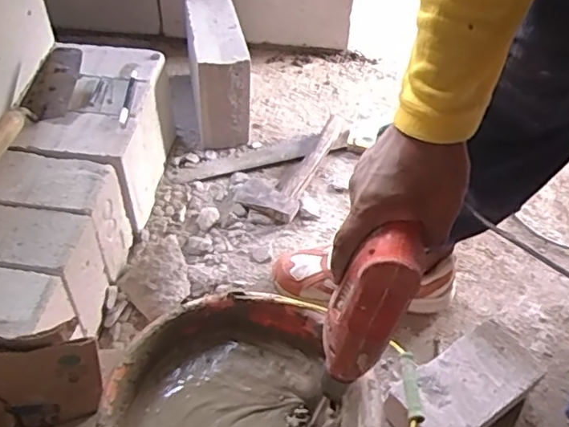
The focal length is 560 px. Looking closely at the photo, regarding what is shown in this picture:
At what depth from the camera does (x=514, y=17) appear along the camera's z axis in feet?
1.286

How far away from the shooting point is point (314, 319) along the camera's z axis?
665 millimetres

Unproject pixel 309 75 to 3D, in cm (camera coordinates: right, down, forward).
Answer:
(5.9, -33.5, 134.7)

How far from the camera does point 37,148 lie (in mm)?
834

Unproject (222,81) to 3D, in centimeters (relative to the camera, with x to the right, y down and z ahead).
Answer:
(-11.5, -24.5, 102.9)

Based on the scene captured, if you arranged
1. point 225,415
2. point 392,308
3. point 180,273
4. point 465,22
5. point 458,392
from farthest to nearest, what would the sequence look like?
point 180,273 → point 458,392 → point 225,415 → point 392,308 → point 465,22

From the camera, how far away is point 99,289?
81.7cm

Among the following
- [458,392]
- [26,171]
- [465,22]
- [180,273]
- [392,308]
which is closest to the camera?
[465,22]

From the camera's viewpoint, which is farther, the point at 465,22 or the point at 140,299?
the point at 140,299

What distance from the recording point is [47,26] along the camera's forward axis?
3.255ft

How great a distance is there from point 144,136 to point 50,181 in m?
0.181

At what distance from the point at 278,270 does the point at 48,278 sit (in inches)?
13.36

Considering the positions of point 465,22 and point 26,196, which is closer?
point 465,22

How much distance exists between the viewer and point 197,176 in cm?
106.8

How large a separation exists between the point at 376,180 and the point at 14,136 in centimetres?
60.7

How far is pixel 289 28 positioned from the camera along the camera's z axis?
1.391m

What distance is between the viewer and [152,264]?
0.887m

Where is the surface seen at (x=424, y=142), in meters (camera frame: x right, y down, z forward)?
(0.106, -0.054, 0.425)

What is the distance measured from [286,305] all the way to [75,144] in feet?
1.394

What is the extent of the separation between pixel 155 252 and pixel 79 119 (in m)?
0.246

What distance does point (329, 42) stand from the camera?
1.396 m

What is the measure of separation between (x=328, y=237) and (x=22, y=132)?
0.526 meters
